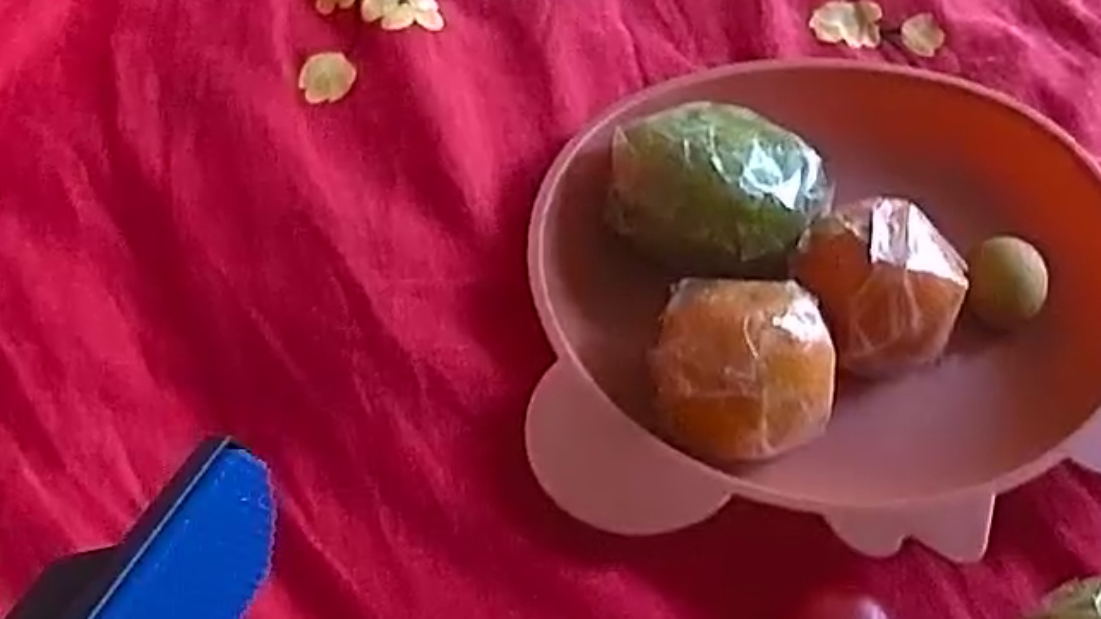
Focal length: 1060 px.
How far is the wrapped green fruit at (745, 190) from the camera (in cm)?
26.3
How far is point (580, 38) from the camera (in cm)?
31.1
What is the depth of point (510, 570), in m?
0.21
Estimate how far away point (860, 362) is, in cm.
24.7
